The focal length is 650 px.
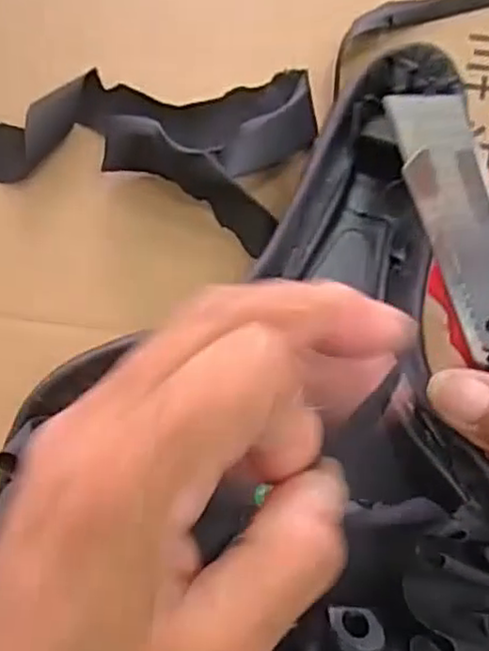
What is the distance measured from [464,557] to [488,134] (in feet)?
0.601

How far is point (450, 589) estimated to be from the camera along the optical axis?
202 mm

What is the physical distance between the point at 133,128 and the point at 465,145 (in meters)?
0.128

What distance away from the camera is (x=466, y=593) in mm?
201

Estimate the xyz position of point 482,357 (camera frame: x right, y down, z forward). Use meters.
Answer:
(0.073, 0.013, 0.221)

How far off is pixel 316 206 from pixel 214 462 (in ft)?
0.509

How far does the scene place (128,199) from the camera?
29.3 centimetres

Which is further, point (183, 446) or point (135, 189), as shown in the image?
point (135, 189)

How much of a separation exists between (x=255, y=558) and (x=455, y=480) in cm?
10.8

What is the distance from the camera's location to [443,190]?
0.211m

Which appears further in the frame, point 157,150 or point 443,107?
point 157,150

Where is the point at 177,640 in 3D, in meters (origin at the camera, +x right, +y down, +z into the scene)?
(-0.012, 0.060, 0.114)

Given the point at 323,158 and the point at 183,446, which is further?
the point at 323,158

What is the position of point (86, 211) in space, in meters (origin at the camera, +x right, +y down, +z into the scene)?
(-0.070, -0.046, 0.292)

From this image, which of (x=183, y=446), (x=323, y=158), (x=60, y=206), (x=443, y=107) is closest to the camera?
(x=183, y=446)

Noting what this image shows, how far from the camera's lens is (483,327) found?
218 millimetres

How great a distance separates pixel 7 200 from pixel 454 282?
0.186 meters

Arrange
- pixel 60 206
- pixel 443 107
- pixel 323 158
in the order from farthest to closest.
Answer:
pixel 60 206 → pixel 323 158 → pixel 443 107

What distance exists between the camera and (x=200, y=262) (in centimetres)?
28.7

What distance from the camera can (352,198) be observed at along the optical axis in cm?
26.1

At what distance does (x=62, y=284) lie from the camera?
286mm

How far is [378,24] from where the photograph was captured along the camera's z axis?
0.319 metres
